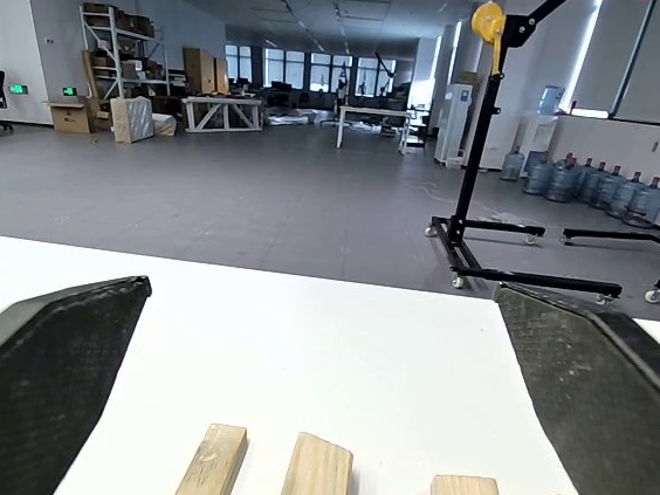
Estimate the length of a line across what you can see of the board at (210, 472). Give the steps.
True span ≈ 2.8 cm
Opposite edges: (190, 464), (233, 483)
Span in the image = sqrt((233 - 190)^2 + (483 - 464)^2) = 47 px
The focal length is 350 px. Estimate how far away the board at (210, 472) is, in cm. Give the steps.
Distance = focal length * true span / span in the image = 350 * 2.8 / 47 = 20.9 cm
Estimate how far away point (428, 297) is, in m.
0.431
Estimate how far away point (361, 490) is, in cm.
21.8
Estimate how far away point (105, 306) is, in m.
0.078
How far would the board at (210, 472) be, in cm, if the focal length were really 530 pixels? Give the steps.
Distance = focal length * true span / span in the image = 530 * 2.8 / 47 = 31.6 cm
